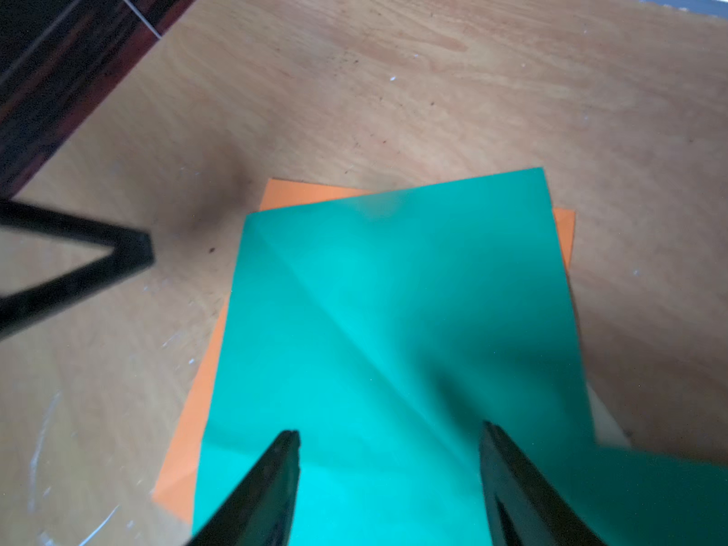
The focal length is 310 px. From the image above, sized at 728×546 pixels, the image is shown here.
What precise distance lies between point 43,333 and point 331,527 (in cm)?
26.0

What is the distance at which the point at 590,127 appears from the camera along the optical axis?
0.157 meters

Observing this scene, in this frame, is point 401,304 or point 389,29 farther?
point 389,29

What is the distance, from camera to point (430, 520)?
0.128 meters

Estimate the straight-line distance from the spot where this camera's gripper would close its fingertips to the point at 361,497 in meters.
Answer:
0.064

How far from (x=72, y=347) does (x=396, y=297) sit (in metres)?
0.240

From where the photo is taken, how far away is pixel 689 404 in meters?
0.111

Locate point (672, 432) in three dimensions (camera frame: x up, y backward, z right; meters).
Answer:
(-0.057, -0.111, 0.119)

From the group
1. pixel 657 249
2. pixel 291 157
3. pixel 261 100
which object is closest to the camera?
pixel 657 249

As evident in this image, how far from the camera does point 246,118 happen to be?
9.87 inches

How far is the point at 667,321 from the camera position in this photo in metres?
0.121

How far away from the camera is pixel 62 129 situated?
1.275 feet

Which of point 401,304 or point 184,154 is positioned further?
point 184,154

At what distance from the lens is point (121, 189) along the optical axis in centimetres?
27.3

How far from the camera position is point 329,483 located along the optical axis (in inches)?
5.75

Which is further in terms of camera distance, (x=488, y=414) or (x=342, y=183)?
(x=342, y=183)

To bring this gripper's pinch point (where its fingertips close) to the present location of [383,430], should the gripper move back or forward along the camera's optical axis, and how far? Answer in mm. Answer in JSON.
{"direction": "forward", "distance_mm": 50}

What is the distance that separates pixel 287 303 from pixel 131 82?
31.2 centimetres

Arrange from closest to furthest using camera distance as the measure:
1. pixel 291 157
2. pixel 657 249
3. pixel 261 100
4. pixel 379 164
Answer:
1. pixel 657 249
2. pixel 379 164
3. pixel 291 157
4. pixel 261 100

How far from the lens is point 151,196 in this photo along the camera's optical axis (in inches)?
10.16

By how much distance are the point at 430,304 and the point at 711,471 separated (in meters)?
0.117

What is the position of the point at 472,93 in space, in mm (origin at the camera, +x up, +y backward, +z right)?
(106, -188, 69)

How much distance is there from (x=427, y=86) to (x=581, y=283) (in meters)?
0.150

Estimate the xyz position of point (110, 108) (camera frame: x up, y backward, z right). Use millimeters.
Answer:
(155, -323, -255)

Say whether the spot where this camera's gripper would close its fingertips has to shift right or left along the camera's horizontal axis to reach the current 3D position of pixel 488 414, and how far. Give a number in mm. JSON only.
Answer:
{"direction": "right", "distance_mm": 49}

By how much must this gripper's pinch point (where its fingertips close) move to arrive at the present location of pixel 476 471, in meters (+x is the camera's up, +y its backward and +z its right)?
(-0.029, -0.033, 0.042)

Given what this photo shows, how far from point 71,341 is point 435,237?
26.8 cm
